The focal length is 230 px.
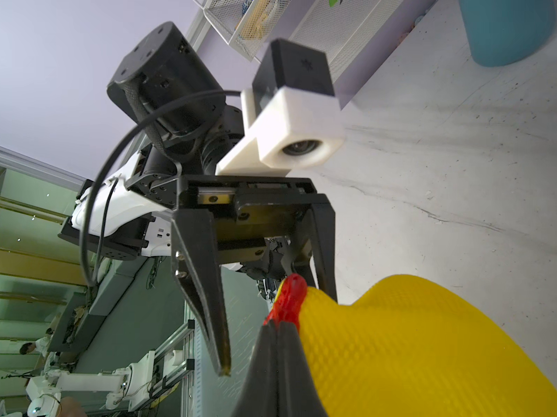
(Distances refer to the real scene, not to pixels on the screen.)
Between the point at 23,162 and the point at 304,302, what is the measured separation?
0.84 meters

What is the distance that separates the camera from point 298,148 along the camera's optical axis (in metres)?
0.12

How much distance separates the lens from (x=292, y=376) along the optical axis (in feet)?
0.22

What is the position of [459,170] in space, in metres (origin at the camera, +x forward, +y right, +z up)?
(0.397, 0.305, 0.060)

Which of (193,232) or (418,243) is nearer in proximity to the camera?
(193,232)

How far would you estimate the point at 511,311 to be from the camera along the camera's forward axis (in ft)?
0.99

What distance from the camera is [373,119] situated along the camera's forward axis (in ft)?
1.87

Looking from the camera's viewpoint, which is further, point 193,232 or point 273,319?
point 193,232

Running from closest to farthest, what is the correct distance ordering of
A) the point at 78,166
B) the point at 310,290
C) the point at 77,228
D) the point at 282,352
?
the point at 282,352 < the point at 310,290 < the point at 77,228 < the point at 78,166

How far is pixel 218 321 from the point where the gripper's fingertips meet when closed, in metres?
0.04

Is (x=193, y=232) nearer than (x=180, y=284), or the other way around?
(x=193, y=232)

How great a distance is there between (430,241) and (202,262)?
1.310 feet

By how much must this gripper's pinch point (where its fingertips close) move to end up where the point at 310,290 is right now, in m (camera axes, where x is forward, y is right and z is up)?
(0.023, 0.017, 0.010)

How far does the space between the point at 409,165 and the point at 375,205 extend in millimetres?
95

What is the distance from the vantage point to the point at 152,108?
173 millimetres

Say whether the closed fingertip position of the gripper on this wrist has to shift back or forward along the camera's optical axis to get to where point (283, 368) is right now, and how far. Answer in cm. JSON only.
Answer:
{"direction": "back", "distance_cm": 2.5}

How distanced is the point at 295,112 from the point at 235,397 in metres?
0.70

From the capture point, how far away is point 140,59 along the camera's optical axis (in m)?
0.16

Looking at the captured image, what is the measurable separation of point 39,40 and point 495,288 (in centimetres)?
88.0

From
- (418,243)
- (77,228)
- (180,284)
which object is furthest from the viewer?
(418,243)

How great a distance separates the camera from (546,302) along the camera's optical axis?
0.28 m

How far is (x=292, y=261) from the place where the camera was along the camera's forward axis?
7.27 inches

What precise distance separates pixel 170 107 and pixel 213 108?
1.29 inches

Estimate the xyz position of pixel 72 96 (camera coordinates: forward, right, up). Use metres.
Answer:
(0.524, -0.473, 0.241)

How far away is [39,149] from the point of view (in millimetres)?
587

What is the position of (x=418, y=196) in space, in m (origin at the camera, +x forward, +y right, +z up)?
(0.434, 0.257, 0.020)

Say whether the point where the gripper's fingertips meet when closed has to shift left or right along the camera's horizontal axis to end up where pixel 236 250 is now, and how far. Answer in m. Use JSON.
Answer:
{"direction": "left", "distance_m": 0.032}
